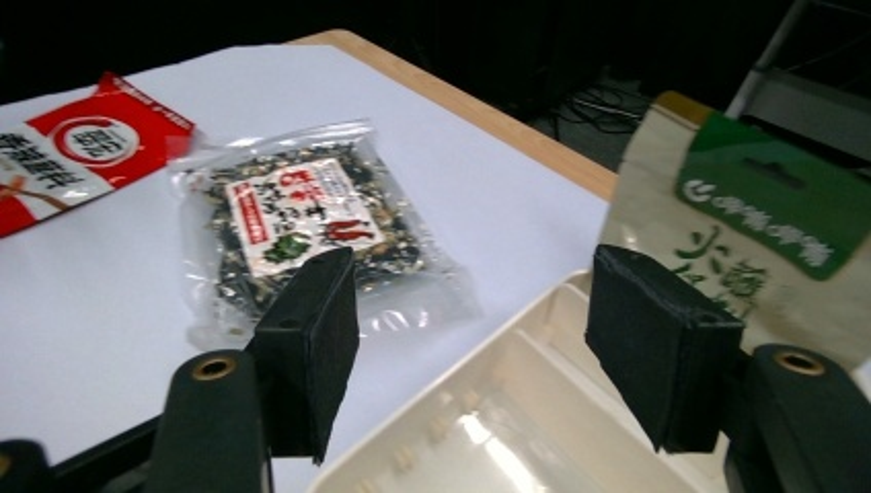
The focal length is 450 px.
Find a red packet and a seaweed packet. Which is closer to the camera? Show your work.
Red packet: at (83, 148), depth ≈ 42.2 cm
Seaweed packet: at (292, 196), depth ≈ 37.1 cm
Comparison: 37.1 < 42.2
Closer to the camera: seaweed packet
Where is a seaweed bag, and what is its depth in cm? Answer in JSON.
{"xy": [736, 208], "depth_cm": 20.0}
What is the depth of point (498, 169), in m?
0.440
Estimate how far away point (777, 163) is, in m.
0.178
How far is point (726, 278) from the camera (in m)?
0.220
